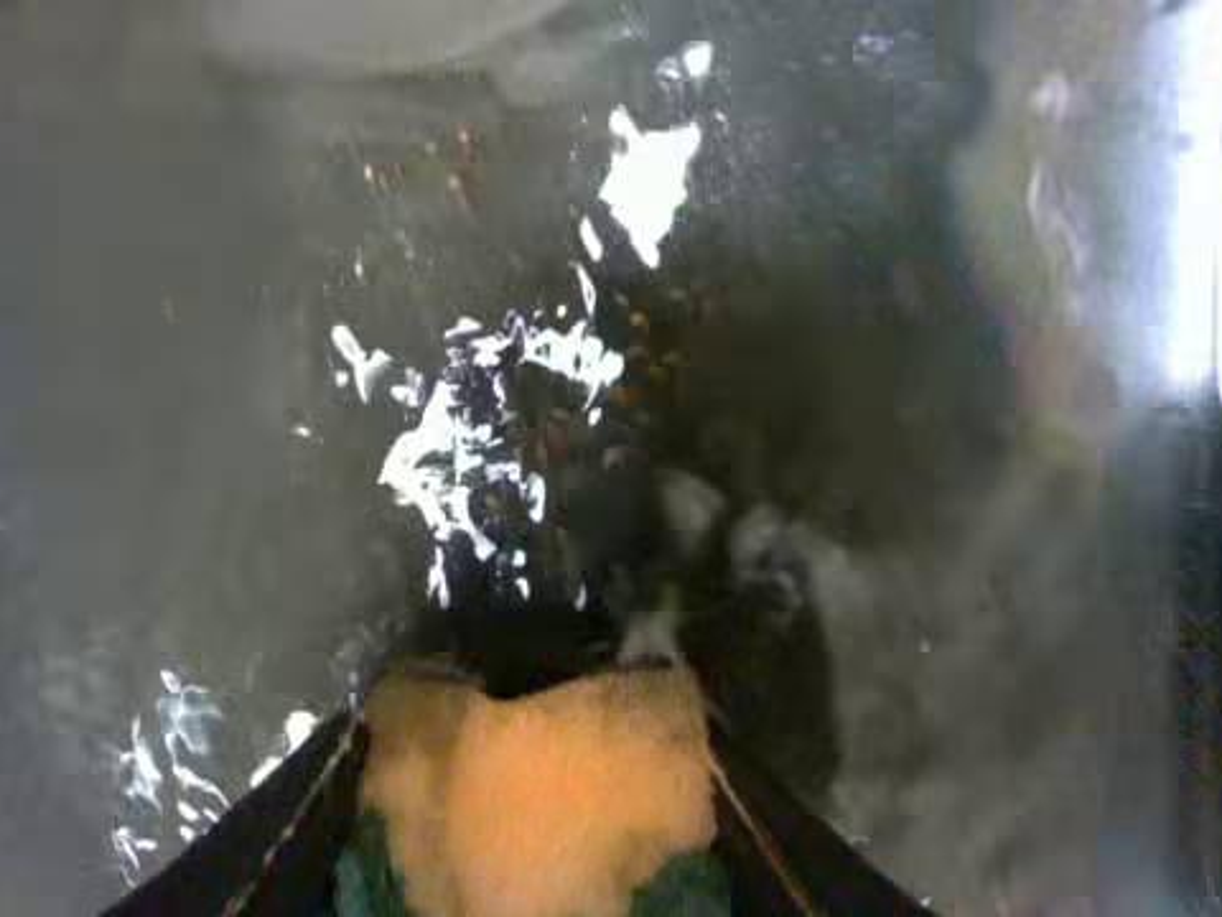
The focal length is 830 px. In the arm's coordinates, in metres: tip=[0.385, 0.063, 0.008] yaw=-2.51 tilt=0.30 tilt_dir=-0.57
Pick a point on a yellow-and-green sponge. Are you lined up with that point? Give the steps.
Yellow-and-green sponge: at (528, 780)
Going straight down, the gripper lands at: (517, 758)
Gap right in the picture ≈ 0.002 m
Gap up in the picture ≈ 0.006 m (measured parallel to the ground, though from here the point appears below the landing spot)
Picture right, in the arm's axes = (cos(yaw), sin(yaw)) = (cos(-2.51), sin(-2.51)) = (-0.807, -0.590)
Picture up, in the arm's axes = (-sin(yaw), cos(yaw)) = (0.590, -0.807)
Move = gap right × picture right + gap up × picture up = 0.002 × (-0.807, -0.590) + 0.006 × (0.590, -0.807) = (0.002, -0.006) m
Target = tip + move = (0.385, 0.063) + (0.002, -0.006) = (0.387, 0.057) m
Distance to move = √(0.002² + (-0.006)²) = 0.006 m
Lined up (within 0.02 m)? 0.006 < 0.02, so yes
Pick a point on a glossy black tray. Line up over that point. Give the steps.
Glossy black tray: at (95, 383)
Going straight down, the gripper lands at: (517, 758)
Gap right in the picture ≈ -0.054 m
Gap up in the picture ≈ 0.042 m
Picture right, in the arm's axes = (cos(yaw), sin(yaw)) = (cos(-2.51), sin(-2.51)) = (-0.807, -0.590)
Picture up, in the arm's axes = (-sin(yaw), cos(yaw)) = (0.590, -0.807)
Move = gap right × picture right + gap up × picture up = -0.054 × (-0.807, -0.590) + 0.042 × (0.590, -0.807) = (0.068, -0.002) m
Target = tip + move = (0.385, 0.063) + (0.068, -0.002) = (0.453, 0.061) m
Distance to move = √(0.068² + (-0.002)²) = 0.068 m
Lined up before the move (within 0.02 m)? 0.068 ≥ 0.02, so no
